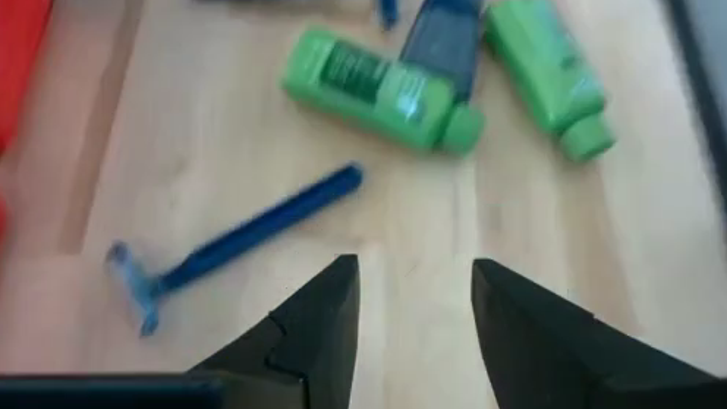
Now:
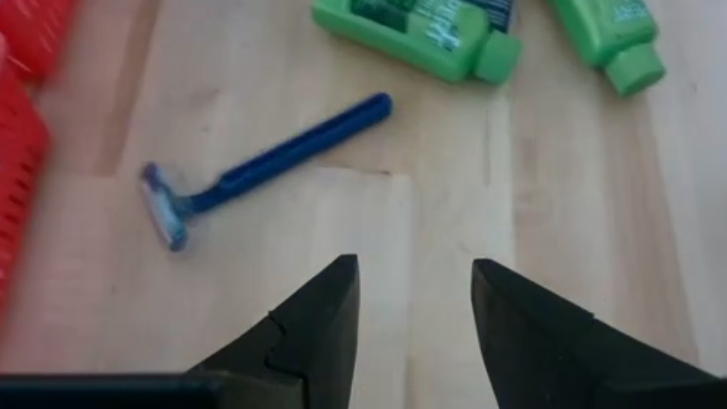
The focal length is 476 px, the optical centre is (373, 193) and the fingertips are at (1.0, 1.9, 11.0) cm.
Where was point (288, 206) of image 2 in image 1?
[259, 280]
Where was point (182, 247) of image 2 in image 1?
[154, 329]
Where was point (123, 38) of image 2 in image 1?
[87, 107]
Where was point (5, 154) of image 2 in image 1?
out of view
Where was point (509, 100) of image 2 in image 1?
[474, 167]
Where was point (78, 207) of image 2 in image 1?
[38, 289]
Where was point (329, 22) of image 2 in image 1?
[298, 94]
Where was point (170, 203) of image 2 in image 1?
[140, 283]
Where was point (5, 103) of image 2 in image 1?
out of view
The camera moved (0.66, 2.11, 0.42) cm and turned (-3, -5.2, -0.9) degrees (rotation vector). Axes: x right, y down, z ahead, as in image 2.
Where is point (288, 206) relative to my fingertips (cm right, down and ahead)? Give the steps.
Match in image 1: (259, 280)
Lens distortion: small
Corrected for the turn = (259, 280) rotated by (3, 5.2, 0.9) degrees = (303, 252)
Parallax in y = 252 - 206 = 46 px
Pixels from centre = 252 - 193 = 59 px
Depth = (focal length * move down - pixels from centre * move ahead) / parallax = (476 * 2.11 - 59 * 0.42) / 46 = (1004.36 - 24.78) / 46 = 979.58 / 46 = 21.3 cm
Right of the camera = (x - centre x) * depth / focal length = (288 - 373) * 21.3 / 476 = -3.8 cm
Down from the camera = (y - centre y) * depth / focal length = (206 - 193) * 21.3 / 476 = 0.6 cm
From the fingertips = (right, down, depth) - fingertips = (-3.8, 0.6, 21.3) - (1.0, 1.9, 11.0) = (-4.8, -1.3, 10.3) cm
Between the fingers? no
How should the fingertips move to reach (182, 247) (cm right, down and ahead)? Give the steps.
Match in image 1: (154, 329)
Lens distortion: small
Corrected for the turn = (154, 329) rotated by (3, 5.2, 0.9) degrees = (205, 295)
Parallax in y = 295 - 247 = 48 px
Pixels from centre = 295 - 193 = 102 px
Depth = (focal length * move down - pixels from centre * move ahead) / parallax = (476 * 2.11 - 102 * 0.42) / 48 = (1004.36 - 42.84) / 48 = 961.52 / 48 = 20.0 cm
Right of the camera = (x - centre x) * depth / focal length = (182 - 373) * 20.0 / 476 = -8.0 cm
Down from the camera = (y - centre y) * depth / focal length = (247 - 193) * 20.0 / 476 = 2.3 cm
From the fingertips = (right, down, depth) - fingertips = (-8.0, 2.3, 20.0) - (1.0, 1.9, 11.0) = (-9.0, 0.4, 9.0) cm
Between the fingers? no
